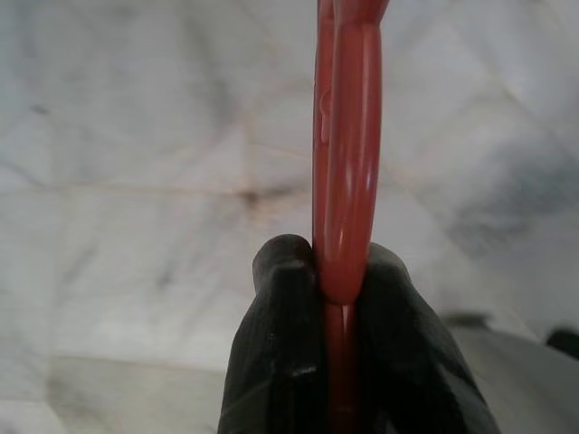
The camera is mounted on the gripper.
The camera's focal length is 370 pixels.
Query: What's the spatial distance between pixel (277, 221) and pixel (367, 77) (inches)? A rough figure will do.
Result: 25in
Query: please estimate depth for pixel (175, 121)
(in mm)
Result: 781mm
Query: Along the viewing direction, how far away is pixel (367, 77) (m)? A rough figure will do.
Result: 0.06m
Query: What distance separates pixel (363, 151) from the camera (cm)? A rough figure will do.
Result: 6cm
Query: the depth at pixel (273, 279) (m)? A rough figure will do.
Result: 0.07m
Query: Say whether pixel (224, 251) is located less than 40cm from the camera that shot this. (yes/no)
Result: no
